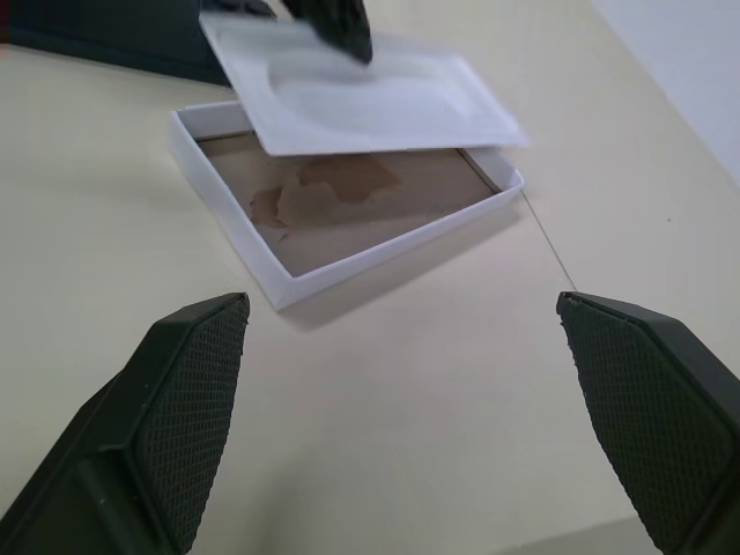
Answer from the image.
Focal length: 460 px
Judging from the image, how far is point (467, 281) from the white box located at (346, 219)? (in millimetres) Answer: 62
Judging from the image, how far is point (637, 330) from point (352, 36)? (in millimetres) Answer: 211
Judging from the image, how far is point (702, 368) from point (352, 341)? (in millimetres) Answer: 115
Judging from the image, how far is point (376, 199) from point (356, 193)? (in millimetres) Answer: 10
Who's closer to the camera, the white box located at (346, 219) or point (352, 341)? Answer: point (352, 341)
